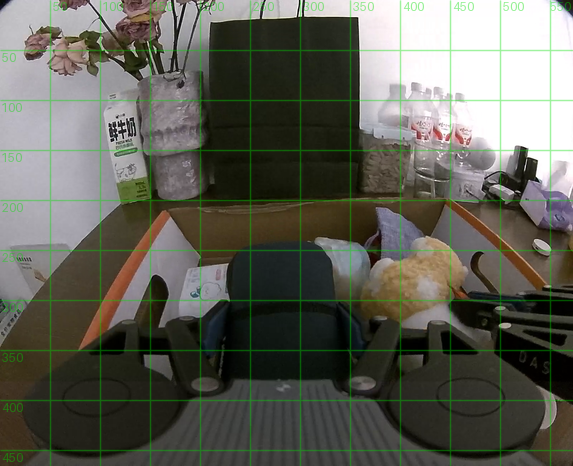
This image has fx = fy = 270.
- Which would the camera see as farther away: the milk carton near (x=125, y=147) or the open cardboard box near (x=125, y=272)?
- The milk carton
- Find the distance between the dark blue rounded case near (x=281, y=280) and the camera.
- 154 mm
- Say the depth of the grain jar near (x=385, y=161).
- 452 mm
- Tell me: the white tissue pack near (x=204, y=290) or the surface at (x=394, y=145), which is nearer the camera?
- The white tissue pack near (x=204, y=290)
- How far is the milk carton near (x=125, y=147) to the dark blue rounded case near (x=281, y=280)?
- 464 mm
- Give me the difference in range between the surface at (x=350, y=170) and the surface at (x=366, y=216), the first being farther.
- 169 mm
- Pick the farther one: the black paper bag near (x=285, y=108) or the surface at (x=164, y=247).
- The black paper bag near (x=285, y=108)
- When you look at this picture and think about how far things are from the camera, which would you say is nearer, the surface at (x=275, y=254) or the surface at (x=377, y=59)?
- The surface at (x=275, y=254)
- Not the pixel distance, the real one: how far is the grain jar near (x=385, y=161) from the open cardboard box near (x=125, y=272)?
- 446 mm
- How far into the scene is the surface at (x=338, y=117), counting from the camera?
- 406 mm
